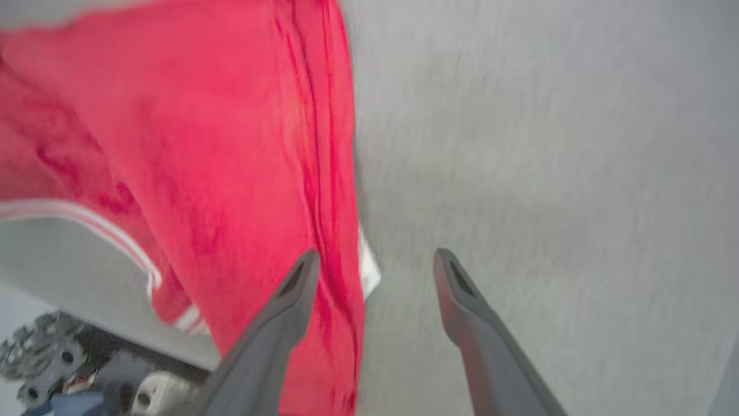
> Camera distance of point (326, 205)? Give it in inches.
7.5
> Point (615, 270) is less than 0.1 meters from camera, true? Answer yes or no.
no
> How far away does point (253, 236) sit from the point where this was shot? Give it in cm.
19.0
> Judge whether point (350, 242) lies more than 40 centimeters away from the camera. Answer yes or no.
no
